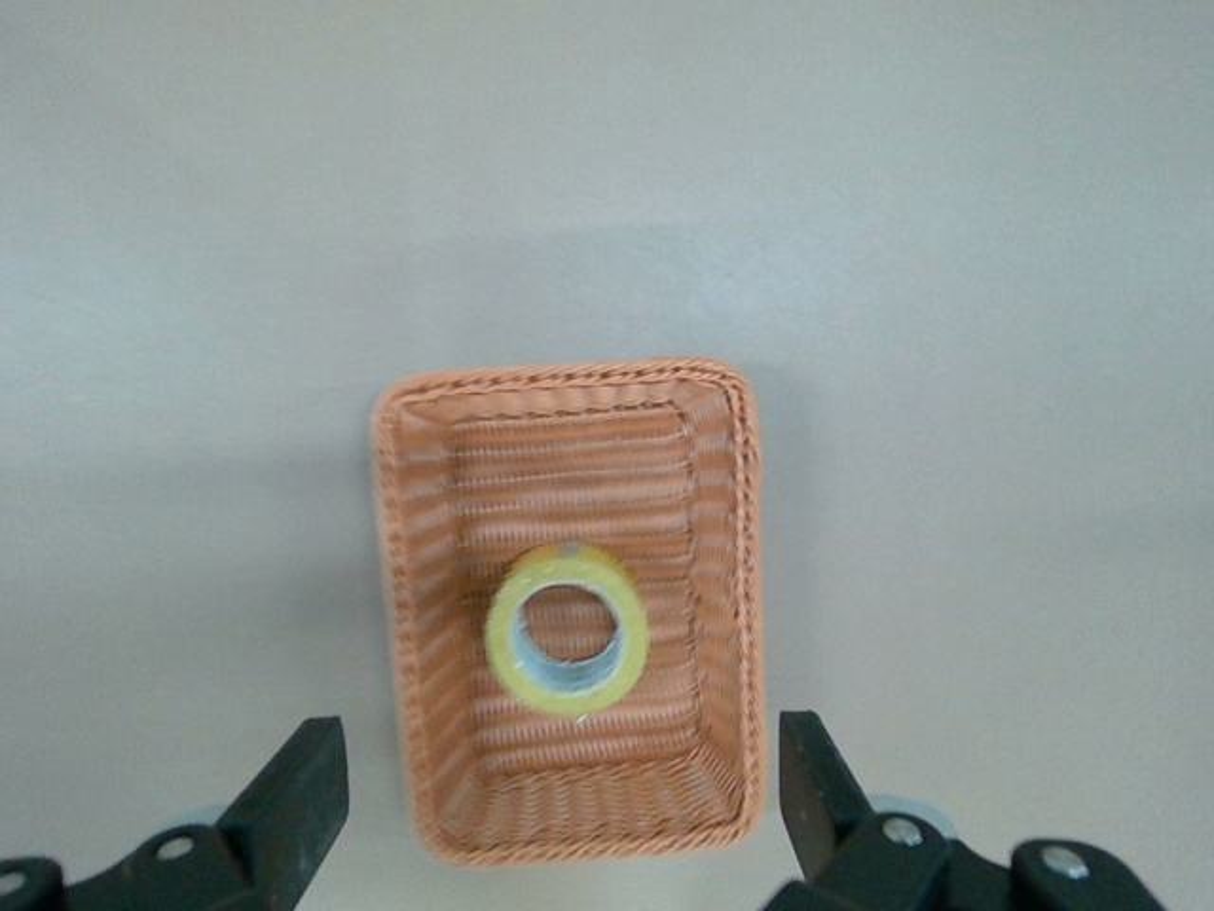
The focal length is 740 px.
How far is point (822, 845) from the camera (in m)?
0.118
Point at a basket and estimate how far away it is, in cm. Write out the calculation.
Location: (630, 460)
Endpoints: (561, 367), (592, 856)
Size in pixels = √((592 − 561)² + (856 − 367)²) = 490 px
Real size ≈ 33.7 cm
Distance from the camera = focal length × real size / size in pixels = 740 × 33.7 / 490 = 50.9 cm
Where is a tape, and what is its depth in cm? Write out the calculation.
Location: (558, 687)
Endpoints: (567, 543), (567, 714)
Size in pixels = 714 − 543 = 171 px
Real size ≈ 11.9 cm
Distance from the camera = focal length × real size / size in pixels = 740 × 11.9 / 171 = 51.5 cm
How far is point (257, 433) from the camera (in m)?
0.519
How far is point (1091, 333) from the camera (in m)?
0.519
